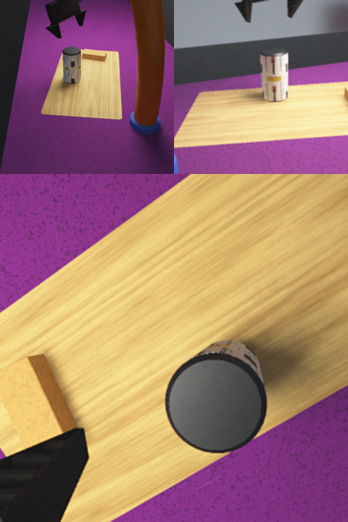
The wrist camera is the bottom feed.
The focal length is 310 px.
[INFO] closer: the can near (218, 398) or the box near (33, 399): the can
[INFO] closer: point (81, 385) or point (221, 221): point (221, 221)
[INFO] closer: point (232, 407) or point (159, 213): point (232, 407)
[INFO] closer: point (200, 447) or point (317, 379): point (200, 447)
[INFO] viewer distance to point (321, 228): 278 mm
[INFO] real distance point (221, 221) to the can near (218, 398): 188 mm
